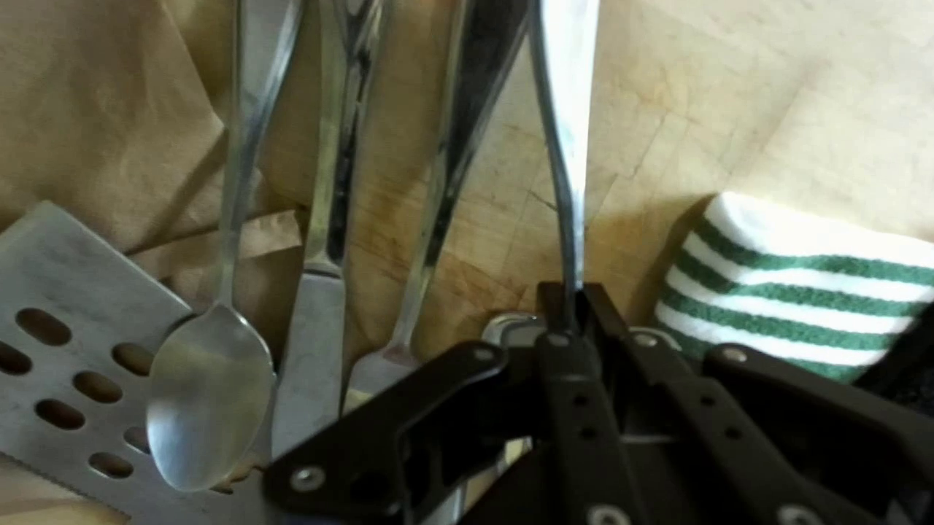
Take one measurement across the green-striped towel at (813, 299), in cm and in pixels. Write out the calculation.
True size ≈ 8.2 cm
Opposite edges: (674, 264), (908, 324)
Size in the image = √((908 - 674)² + (324 - 264)²) = 242 px
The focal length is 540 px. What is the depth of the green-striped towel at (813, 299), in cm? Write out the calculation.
Depth = focal length · true size / size in the image = 540 · 8.2 / 242 = 18.3 cm
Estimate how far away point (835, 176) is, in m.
0.178
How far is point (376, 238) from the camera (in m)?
0.174
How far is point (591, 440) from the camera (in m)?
0.086
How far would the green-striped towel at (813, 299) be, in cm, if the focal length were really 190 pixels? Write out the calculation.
Depth = focal length · true size / size in the image = 190 · 8.2 / 242 = 6.4 cm
